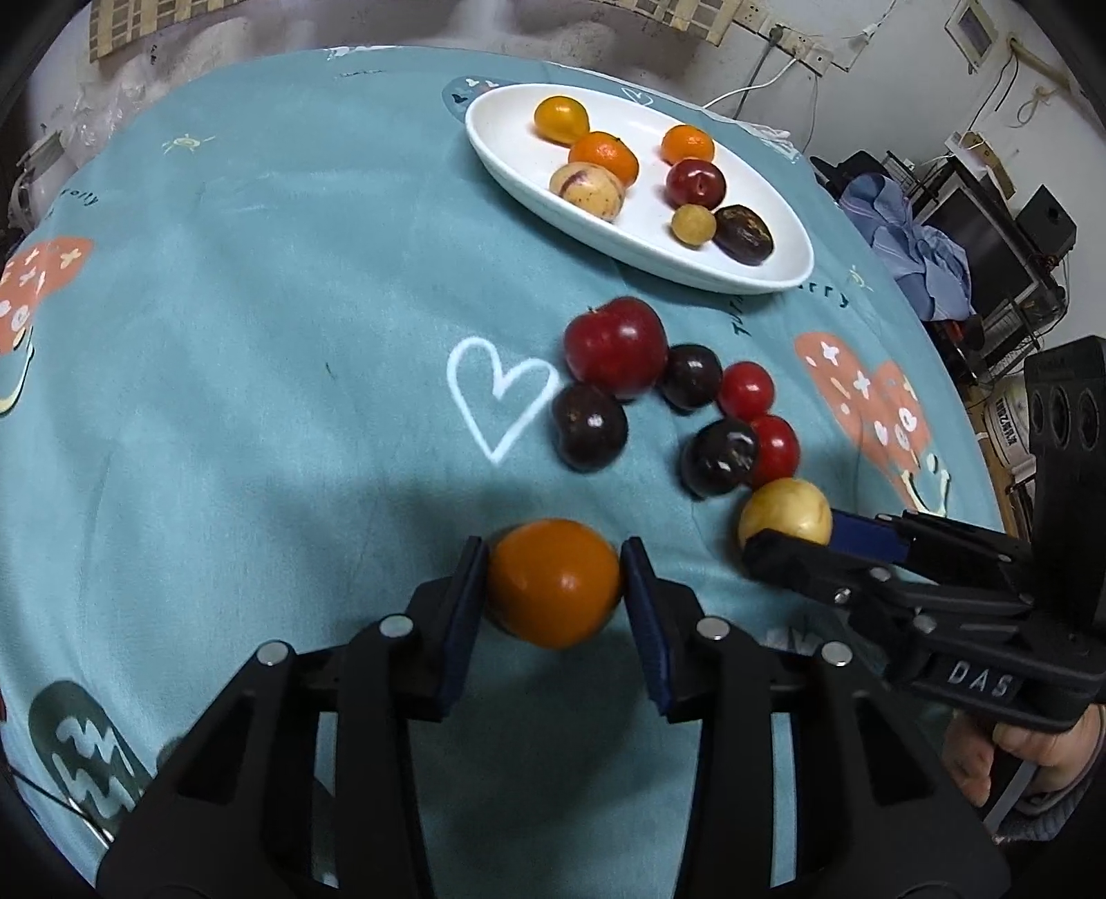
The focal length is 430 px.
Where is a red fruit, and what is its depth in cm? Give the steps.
Position in the image: (616, 348)
Edge pixels: (571, 372), (664, 330)
Span in pixels = √((664 - 571)² + (372 - 330)²) = 102 px
Physical span ≈ 3.8 cm
Distance = focal length · physical span / span in pixels = 430 · 3.8 / 102 = 16.0 cm
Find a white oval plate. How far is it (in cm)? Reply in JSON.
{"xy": [531, 163], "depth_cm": 23.4}
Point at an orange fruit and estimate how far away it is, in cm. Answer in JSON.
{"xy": [554, 579], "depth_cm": 10.2}
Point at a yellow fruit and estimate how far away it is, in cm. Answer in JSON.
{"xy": [558, 117], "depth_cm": 23.4}
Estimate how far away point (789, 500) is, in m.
0.13
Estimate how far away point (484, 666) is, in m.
0.11
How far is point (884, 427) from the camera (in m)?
0.23
